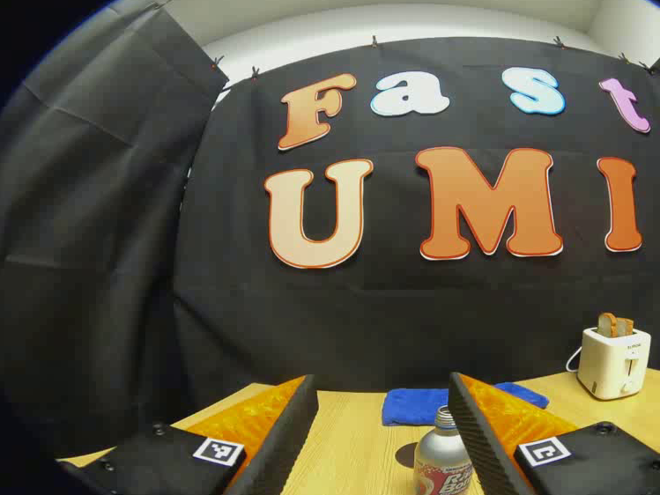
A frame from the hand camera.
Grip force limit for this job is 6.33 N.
Find the distance between point (207, 78) and the camera. (in centimetres) 106 cm
What's the straight distance from point (280, 200) over to the spot at (418, 404)? (in centimetres) 71 cm
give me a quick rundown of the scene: A gripper with two orange-and-black fingers is over a light wood table, with a metallic bottle near its right finger. A blue cloth and a white toaster sit further back. Behind it all is a black backdrop with big colourful letters spelling Fast UMI.
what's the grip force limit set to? 6.33 N
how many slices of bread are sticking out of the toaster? Two slices of bread are sticking out of it.
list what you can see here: I can see a metallic bottle, a blue cloth, a white toaster with bread, a wooden table, gripper fingers with square markers, and a black backdrop with letters on it.
Which is the far one, the spot at (418, 404) or point (280, 200)? point (280, 200)
need distance point (411, 188) to point (370, 215)
(in centimetres) 13 cm
